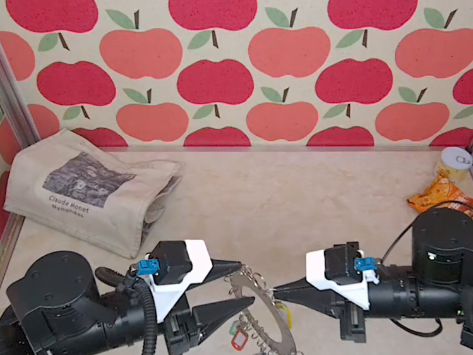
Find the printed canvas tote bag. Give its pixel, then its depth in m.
(67, 184), 1.061 m
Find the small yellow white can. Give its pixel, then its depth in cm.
(455, 160), 113.7 cm
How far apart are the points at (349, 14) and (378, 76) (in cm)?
18.2
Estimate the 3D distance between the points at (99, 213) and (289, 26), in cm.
59.0
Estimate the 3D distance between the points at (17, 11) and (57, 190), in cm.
39.3
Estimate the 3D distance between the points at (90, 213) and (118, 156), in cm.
24.7
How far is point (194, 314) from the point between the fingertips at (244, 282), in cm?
8.3
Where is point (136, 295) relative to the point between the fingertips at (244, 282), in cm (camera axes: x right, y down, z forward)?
-11.1, 0.3, -4.9
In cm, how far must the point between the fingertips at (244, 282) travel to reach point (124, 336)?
14.1
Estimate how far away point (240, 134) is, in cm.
126.0
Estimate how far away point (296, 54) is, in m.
1.07
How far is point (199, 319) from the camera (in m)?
0.45
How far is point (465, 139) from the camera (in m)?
1.24
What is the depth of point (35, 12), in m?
1.00
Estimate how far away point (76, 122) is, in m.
1.20
